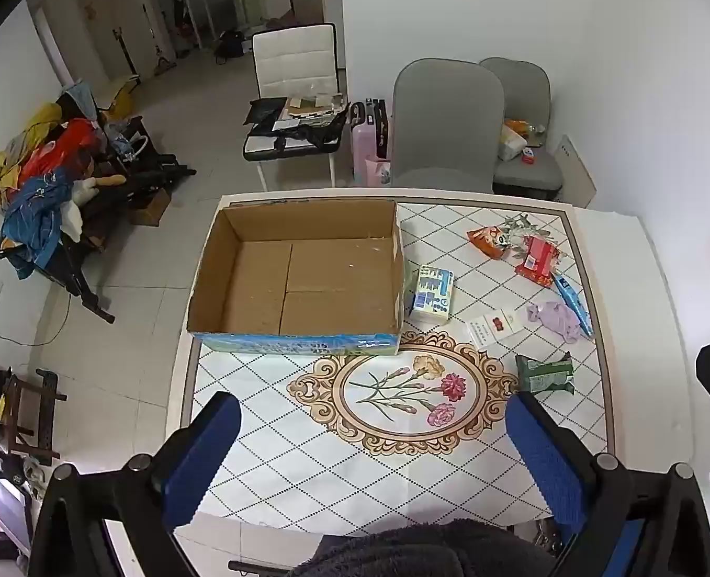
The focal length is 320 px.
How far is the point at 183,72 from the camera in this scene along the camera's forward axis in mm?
2970

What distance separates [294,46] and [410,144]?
81.3cm

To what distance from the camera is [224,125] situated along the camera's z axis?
2.152 metres

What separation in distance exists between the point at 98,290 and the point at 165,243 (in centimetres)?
56.0

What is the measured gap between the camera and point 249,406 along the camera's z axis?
510mm

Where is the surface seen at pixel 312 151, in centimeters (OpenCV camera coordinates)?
(-18.8, -58.6, 127.9)

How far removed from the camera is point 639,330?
517 mm

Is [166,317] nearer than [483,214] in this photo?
No

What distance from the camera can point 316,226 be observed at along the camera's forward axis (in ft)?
2.029

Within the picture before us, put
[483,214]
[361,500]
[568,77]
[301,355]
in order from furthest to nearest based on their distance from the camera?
[568,77]
[483,214]
[301,355]
[361,500]

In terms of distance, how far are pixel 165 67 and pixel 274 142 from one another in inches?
153.84

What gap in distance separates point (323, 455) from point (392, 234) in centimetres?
42.7

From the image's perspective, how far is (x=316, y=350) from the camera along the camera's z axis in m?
0.509

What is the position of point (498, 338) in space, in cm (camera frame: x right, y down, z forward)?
(25.7, 8.9, 52.9)

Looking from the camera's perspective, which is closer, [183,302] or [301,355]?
[301,355]

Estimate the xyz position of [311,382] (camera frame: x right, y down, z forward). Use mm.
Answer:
(-75, 158, 526)

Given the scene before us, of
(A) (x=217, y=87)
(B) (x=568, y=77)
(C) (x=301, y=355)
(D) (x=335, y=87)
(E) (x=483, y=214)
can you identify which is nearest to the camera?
(C) (x=301, y=355)

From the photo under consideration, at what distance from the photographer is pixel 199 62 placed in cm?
306.9

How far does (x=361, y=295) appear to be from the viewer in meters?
0.587

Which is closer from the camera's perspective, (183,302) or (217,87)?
(183,302)

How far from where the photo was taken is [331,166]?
4.628ft

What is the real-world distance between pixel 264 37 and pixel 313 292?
135.8cm

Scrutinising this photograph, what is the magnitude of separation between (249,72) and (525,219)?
3.243 m
